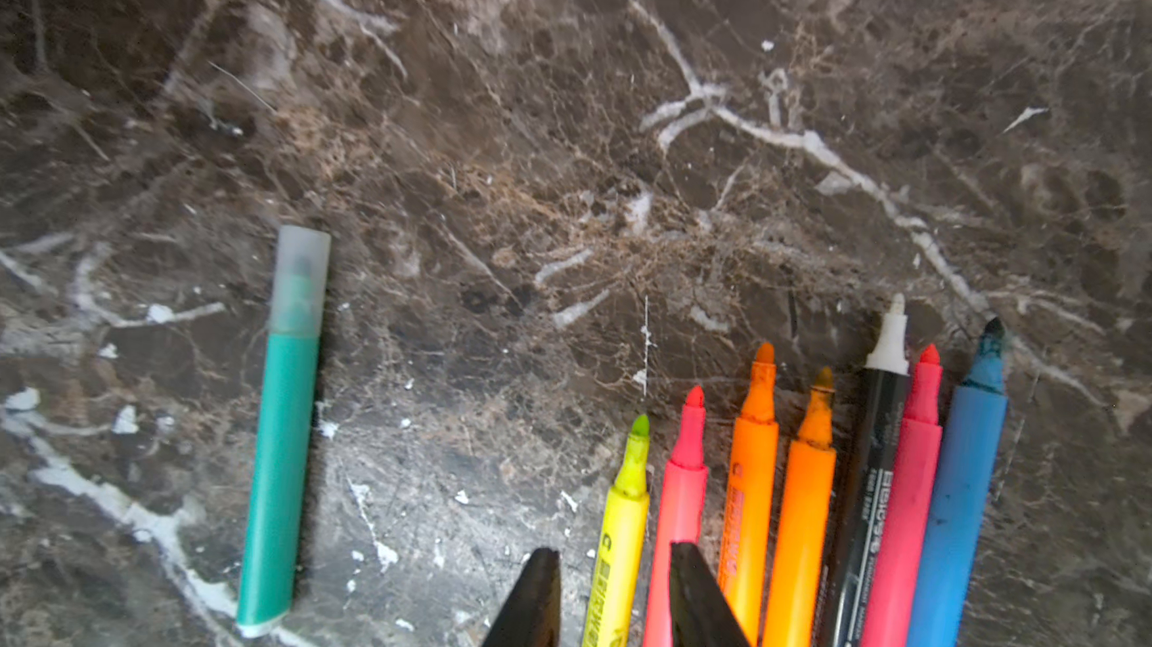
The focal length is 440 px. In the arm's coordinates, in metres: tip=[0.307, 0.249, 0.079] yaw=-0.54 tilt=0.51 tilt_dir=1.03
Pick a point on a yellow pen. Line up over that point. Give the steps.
Yellow pen: at (617, 563)
Where the gripper would land: (614, 483)
Offset right in the image ≈ 0.001 m
Offset up in the image ≈ -0.025 m
Image right, in the arm's axes = (cos(yaw), sin(yaw)) = (cos(-0.54), sin(-0.54)) = (0.858, -0.514)
Image up, in the arm's axes = (-sin(yaw), cos(yaw)) = (0.514, 0.858)
Move = offset right × image right + offset up × image up = 0.001 × (0.858, -0.514) + (-0.025) × (0.514, 0.858) = (-0.012, -0.022) m
Target = tip + move = (0.307, 0.249) + (-0.012, -0.022) = (0.295, 0.227) m
Length of the move = √((-0.012)² + (-0.022)²) = 0.025 m
Lined up already (within 0.02 m)? 0.025 ≥ 0.02, so no
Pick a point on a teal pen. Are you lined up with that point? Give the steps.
Teal pen: at (284, 424)
Where the gripper would land: (614, 483)
Offset right in the image ≈ -0.116 m
Offset up in the image ≈ 0.018 m
Image right, in the arm's axes = (cos(yaw), sin(yaw)) = (cos(-0.54), sin(-0.54)) = (0.858, -0.514)
Image up, in the arm's axes = (-sin(yaw), cos(yaw)) = (0.514, 0.858)
Move = offset right × image right + offset up × image up = -0.116 × (0.858, -0.514) + 0.018 × (0.514, 0.858) = (-0.090, 0.075) m
Target = tip + move = (0.307, 0.249) + (-0.090, 0.075) = (0.217, 0.324) m
Length of the move = √((-0.090)² + 0.075²) = 0.117 m
Lined up (within 0.02 m)? 0.117 ≥ 0.02, so no
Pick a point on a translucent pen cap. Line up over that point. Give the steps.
Translucent pen cap: at (297, 298)
Where the gripper would land: (614, 483)
Offset right in the image ≈ -0.112 m
Offset up in the image ≈ 0.059 m
Image right, in the arm's axes = (cos(yaw), sin(yaw)) = (cos(-0.54), sin(-0.54)) = (0.858, -0.514)
Image up, in the arm's axes = (-sin(yaw), cos(yaw)) = (0.514, 0.858)
Move = offset right × image right + offset up × image up = -0.112 × (0.858, -0.514) + 0.059 × (0.514, 0.858) = (-0.066, 0.108) m
Target = tip + move = (0.307, 0.249) + (-0.066, 0.108) = (0.241, 0.357) m
Length of the move = √((-0.066)² + 0.108²) = 0.127 m
Lined up already (within 0.02 m)? 0.127 ≥ 0.02, so no
